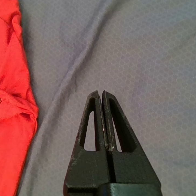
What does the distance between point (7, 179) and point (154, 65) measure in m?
0.29

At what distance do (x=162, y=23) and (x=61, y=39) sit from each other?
16.0 cm

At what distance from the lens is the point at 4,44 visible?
0.936ft

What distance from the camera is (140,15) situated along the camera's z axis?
271mm

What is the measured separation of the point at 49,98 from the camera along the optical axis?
283 millimetres

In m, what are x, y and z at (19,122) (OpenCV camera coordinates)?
(-0.129, 0.040, 0.279)

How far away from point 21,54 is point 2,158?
0.581ft

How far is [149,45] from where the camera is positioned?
0.27m

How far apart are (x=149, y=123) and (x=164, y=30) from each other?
0.449 ft

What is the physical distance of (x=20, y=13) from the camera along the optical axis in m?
0.30

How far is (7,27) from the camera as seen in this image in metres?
0.29

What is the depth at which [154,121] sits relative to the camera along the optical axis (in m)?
0.26

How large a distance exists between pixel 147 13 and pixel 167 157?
8.31 inches

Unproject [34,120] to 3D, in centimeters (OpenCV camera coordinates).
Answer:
(-10.2, 3.6, 27.5)

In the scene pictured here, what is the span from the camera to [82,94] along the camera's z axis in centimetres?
27.4

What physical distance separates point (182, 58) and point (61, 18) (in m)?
0.20

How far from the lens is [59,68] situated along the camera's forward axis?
28.5 cm

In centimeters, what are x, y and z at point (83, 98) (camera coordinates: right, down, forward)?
(-2.4, 0.1, 27.4)
